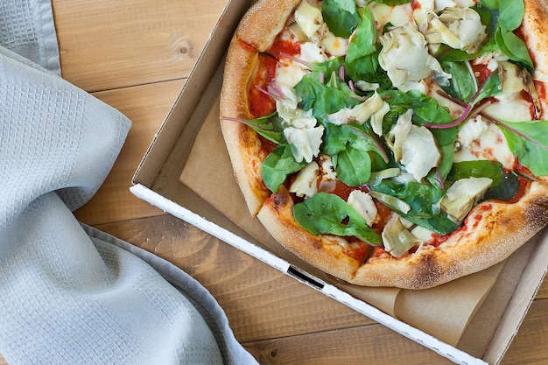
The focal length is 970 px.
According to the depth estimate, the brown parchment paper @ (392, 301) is 80.1 cm from the camera.
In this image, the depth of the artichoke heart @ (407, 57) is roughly 79.4 cm.
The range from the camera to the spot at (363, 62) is 81.0 cm.
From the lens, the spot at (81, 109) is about 82.8 cm away.
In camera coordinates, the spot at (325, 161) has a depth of 82.3 cm.
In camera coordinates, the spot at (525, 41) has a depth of 80.5 cm.
